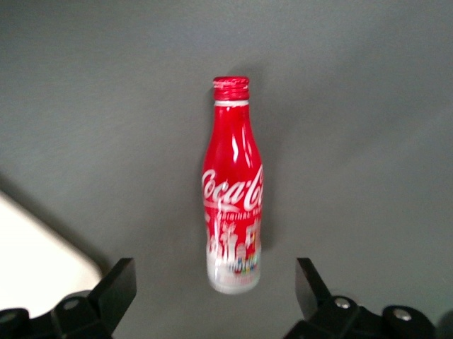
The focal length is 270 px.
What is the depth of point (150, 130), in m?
0.249
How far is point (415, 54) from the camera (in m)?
0.254
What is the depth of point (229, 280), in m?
0.247
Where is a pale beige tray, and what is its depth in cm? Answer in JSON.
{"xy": [35, 262], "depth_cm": 27.4}
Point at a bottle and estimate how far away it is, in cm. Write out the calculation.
Position in the image: (233, 191)
Endpoints: (232, 76), (232, 294)
Apparent span = 294 - 76 = 218 px
Physical span ~ 19.1 cm
Distance = focal length * physical span / apparent span = 270 * 19.1 / 218 = 23.7 cm
